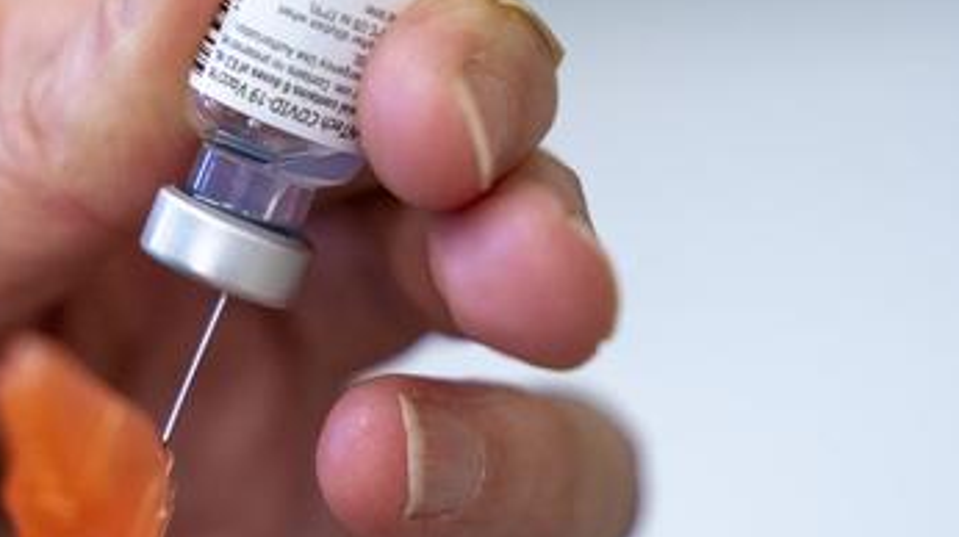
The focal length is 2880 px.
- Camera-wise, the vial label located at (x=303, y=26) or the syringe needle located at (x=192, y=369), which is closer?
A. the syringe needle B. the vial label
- B
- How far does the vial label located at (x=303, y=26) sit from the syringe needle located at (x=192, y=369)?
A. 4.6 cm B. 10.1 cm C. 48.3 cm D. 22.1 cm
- A
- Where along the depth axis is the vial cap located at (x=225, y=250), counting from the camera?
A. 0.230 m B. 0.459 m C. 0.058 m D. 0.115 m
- A
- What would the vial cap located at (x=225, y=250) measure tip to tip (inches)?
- 0.5 in
